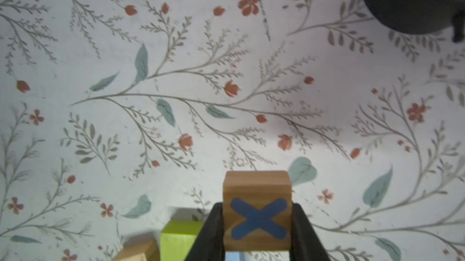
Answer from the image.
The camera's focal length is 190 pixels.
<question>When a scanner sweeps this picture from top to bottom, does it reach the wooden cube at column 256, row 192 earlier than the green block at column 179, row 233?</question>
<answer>yes</answer>
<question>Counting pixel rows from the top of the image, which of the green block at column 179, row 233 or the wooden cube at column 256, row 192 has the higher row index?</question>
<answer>the green block</answer>
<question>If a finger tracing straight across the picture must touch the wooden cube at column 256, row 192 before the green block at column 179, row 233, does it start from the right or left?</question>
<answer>right</answer>
